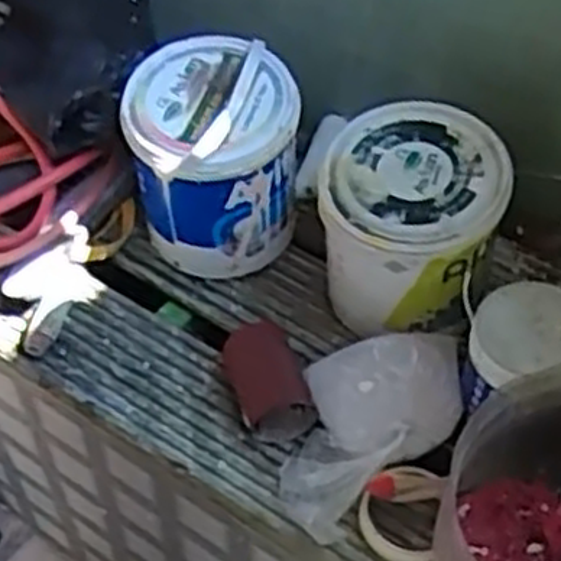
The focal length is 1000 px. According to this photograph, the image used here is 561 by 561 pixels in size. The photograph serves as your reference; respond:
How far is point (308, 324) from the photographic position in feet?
3.550

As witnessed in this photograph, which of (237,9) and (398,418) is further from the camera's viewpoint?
(237,9)

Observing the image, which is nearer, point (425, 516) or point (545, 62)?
point (425, 516)

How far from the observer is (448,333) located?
102.4 centimetres

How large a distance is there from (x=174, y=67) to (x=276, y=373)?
12.95 inches

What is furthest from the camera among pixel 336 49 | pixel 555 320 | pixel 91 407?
pixel 336 49

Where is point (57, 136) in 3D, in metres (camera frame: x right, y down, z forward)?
(-0.237, -0.152, 1.059)

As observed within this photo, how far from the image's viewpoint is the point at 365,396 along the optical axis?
0.923 m

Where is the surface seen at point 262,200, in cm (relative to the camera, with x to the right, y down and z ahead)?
(-1.9, -8.2, 102.6)

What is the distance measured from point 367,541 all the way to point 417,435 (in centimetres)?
10.8

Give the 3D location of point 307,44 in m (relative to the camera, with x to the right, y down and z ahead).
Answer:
(0.030, -0.274, 1.178)

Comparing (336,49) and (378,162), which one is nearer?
(378,162)

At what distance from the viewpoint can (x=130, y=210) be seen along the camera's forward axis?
1128mm

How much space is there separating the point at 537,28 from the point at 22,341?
62.7 centimetres

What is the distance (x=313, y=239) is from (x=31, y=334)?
32.7 cm

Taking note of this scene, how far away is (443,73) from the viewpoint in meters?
1.122

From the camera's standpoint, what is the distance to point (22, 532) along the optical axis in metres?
1.467

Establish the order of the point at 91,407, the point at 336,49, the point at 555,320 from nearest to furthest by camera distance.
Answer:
the point at 555,320
the point at 91,407
the point at 336,49

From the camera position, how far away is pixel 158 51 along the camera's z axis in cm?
103.2

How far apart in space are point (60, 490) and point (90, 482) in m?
0.110

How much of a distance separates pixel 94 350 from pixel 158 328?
0.073 meters

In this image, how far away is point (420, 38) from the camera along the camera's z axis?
1.118 metres

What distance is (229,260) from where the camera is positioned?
1.080 meters
